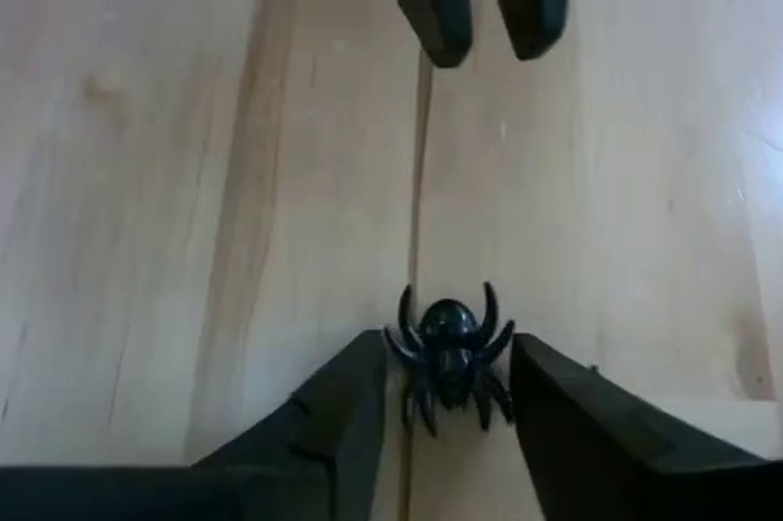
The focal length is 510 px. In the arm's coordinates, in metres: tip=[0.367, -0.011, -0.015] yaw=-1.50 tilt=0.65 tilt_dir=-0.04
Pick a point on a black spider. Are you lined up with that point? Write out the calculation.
Black spider: at (449, 355)
Where the gripper would land if lowered straight down: (455, 362)
Gap right in the picture ≈ -0.003 m
Gap up in the picture ≈ 0.000 m
Picture right, in the arm's axes = (cos(yaw), sin(yaw)) = (cos(-1.50), sin(-1.50)) = (0.071, -0.997)
Picture up, in the arm's axes = (-sin(yaw), cos(yaw)) = (0.997, 0.071)
Move = gap right × picture right + gap up × picture up = -0.003 × (0.071, -0.997) + 0.000 × (0.997, 0.071) = (0.000, 0.003) m
Goal = tip + move = (0.367, -0.011) + (0.000, 0.003) = (0.367, -0.008) m
Distance to move = √(0.000² + 0.003²) = 0.003 m
Lined up (within 0.02 m)? 0.003 < 0.02, so yes
